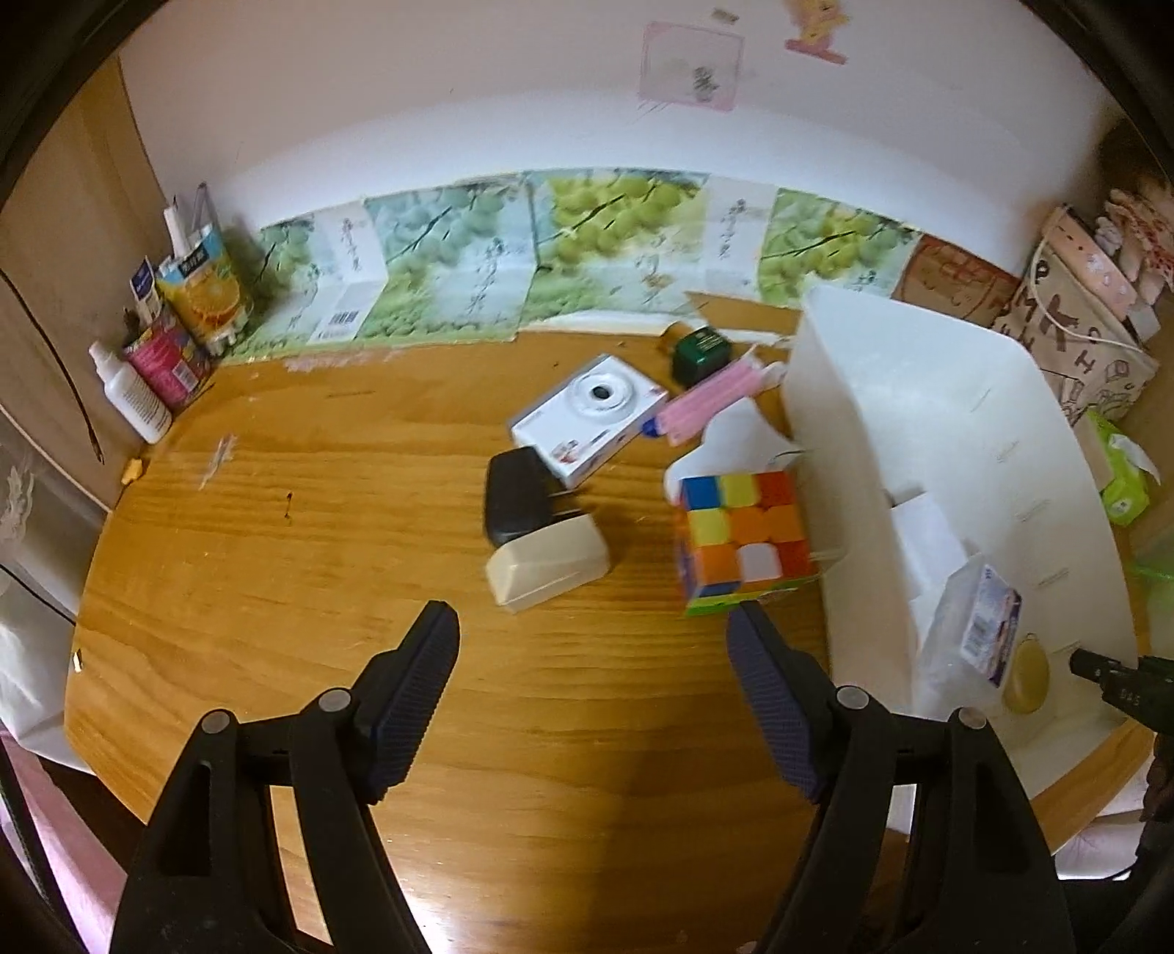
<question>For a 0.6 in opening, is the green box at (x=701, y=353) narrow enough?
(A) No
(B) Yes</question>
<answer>A</answer>
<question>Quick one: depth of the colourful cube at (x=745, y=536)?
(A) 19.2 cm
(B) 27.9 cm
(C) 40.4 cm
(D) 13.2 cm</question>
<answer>A</answer>
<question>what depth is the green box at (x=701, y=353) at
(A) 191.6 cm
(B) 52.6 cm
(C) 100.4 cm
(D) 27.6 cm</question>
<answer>D</answer>
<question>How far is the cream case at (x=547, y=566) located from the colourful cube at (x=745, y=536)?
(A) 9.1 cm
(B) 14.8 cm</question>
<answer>A</answer>
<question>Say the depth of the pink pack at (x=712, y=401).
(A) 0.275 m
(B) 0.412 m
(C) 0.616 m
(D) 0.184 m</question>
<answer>A</answer>
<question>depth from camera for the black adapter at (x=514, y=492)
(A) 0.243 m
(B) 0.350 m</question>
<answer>A</answer>
